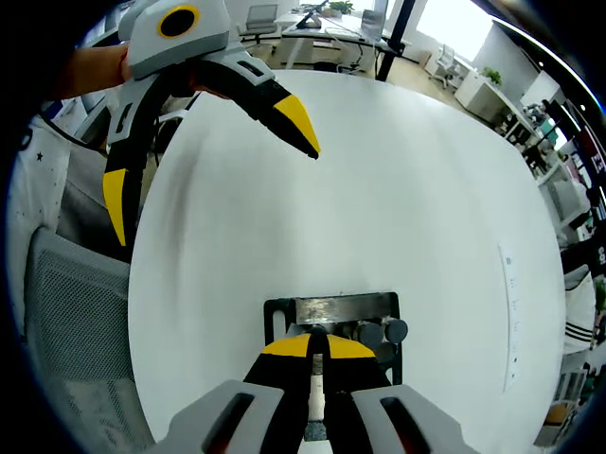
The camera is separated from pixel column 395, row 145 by 28.1 centimetres.
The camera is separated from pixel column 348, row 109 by 30.3 centimetres.
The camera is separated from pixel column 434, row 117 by 34.5 centimetres.
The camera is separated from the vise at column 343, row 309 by 14.9 centimetres.
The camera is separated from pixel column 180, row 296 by 17.5 centimetres.
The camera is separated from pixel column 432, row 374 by 16.8 centimetres.
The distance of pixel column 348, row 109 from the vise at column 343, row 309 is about 33.1 centimetres.
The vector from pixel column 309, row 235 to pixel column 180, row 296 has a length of 15.7 centimetres.
